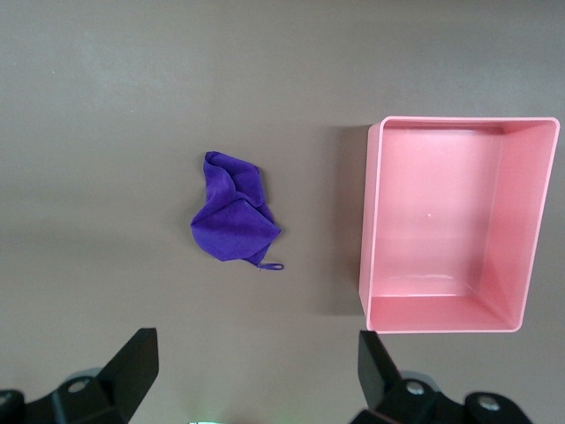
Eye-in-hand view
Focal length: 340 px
Please tell me the depth of pixel (213, 380) as seen from the camera.
(A) 172.4 cm (B) 106.2 cm (C) 65.4 cm
(C)
How far into the scene is pixel (318, 373), counting from the camera?
(A) 65.2 cm (B) 32.1 cm (C) 45.7 cm (D) 93.0 cm
(A)
Camera-to-pixel (354, 337) range?
(A) 63.4 cm (B) 131.1 cm (C) 14.8 cm (D) 30.7 cm
(A)
